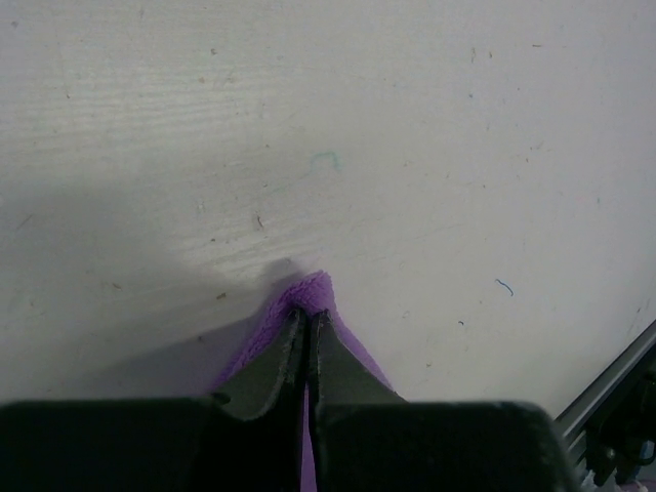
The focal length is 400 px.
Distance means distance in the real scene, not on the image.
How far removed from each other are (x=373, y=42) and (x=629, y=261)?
0.345 meters

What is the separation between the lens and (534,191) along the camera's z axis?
0.252 metres

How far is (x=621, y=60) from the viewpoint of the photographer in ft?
0.994

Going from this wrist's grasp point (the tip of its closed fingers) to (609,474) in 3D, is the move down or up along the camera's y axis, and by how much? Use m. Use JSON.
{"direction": "down", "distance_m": 0.186}

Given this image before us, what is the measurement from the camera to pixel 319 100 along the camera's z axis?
152 millimetres

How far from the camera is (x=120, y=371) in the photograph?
122 mm

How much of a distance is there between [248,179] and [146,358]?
2.65 inches

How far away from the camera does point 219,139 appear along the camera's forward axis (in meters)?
0.131

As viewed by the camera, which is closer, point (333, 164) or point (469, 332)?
point (333, 164)

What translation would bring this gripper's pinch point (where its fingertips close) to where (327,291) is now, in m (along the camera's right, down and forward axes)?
(0.005, -0.007, 0.012)

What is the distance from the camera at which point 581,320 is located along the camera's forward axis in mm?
321

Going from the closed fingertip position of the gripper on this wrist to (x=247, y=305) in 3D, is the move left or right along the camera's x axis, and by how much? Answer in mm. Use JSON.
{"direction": "left", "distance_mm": 23}

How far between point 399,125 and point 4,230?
0.477 ft

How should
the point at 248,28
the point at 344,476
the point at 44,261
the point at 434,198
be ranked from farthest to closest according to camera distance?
the point at 434,198 → the point at 248,28 → the point at 44,261 → the point at 344,476

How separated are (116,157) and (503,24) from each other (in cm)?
20.5

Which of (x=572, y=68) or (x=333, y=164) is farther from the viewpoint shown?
(x=572, y=68)

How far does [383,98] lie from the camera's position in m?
0.170

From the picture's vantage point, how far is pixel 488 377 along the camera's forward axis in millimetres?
248

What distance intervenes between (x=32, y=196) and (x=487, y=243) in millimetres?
209

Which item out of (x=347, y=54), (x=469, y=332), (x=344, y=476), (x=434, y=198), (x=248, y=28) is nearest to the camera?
(x=344, y=476)

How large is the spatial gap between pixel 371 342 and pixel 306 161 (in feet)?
0.287

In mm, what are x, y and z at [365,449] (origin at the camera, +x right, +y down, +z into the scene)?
(2, 16, 31)

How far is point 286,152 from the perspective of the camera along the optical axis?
146 mm

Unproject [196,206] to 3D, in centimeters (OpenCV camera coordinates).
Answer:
(-4.5, -1.4, 13.0)

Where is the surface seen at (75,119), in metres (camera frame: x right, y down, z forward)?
(-0.071, -0.035, 0.107)

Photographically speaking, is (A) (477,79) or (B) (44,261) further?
(A) (477,79)

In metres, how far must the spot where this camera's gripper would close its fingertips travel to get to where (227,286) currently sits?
0.033
